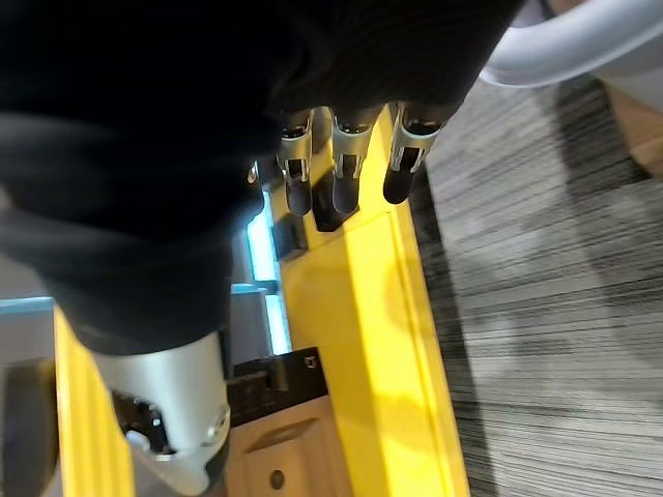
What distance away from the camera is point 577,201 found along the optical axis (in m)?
0.495

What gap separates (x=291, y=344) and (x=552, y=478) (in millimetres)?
575

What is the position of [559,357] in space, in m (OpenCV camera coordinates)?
(0.399, 0.164, 0.518)

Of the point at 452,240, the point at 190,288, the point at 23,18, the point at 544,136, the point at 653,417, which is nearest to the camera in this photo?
the point at 23,18

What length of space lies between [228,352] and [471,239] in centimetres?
63.5

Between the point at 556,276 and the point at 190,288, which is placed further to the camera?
the point at 556,276

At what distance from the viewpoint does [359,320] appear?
0.615 metres

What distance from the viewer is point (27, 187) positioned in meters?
0.048

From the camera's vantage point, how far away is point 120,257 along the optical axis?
0.185 ft

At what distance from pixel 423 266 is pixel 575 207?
11.82 inches

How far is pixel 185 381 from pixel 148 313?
2.7 centimetres

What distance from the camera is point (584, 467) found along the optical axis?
48.9cm

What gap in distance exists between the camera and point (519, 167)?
22.12 inches

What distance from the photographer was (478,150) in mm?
619

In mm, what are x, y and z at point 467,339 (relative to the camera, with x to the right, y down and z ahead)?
(303, 165, 644)

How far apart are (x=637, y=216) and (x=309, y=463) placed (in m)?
0.717

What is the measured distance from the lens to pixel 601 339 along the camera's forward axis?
47.4 cm

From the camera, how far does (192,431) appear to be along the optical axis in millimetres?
94

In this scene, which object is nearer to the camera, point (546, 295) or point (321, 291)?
point (546, 295)

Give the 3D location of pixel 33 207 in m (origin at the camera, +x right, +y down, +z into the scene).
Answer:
(-0.046, -0.008, 0.050)

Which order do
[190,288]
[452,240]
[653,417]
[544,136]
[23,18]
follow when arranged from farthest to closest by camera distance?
[452,240] > [544,136] > [653,417] > [190,288] > [23,18]

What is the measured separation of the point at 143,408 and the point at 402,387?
529 mm

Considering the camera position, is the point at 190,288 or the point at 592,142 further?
the point at 592,142
